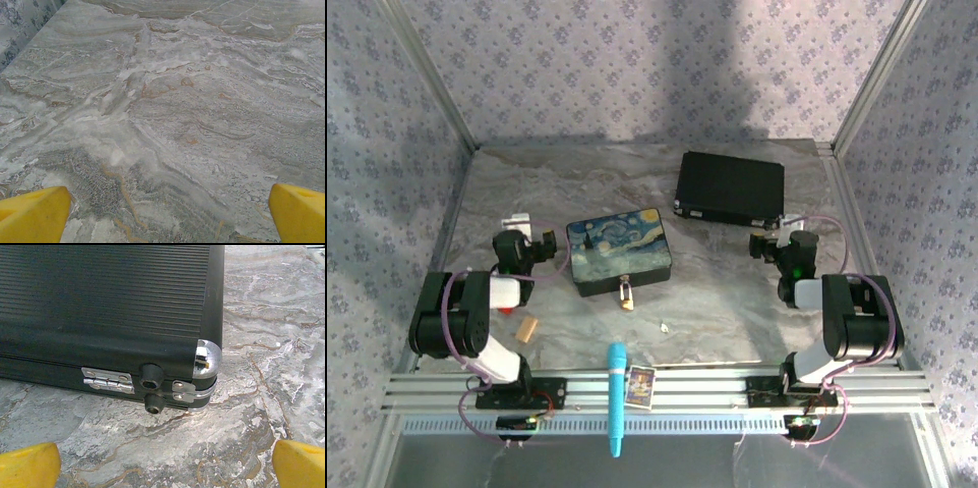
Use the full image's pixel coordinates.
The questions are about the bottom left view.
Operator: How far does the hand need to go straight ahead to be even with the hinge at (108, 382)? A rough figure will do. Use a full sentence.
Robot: Along where the gripper points, the separation between its tips and the hinge at (108, 382) is 0.05 metres.
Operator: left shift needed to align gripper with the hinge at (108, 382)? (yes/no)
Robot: yes
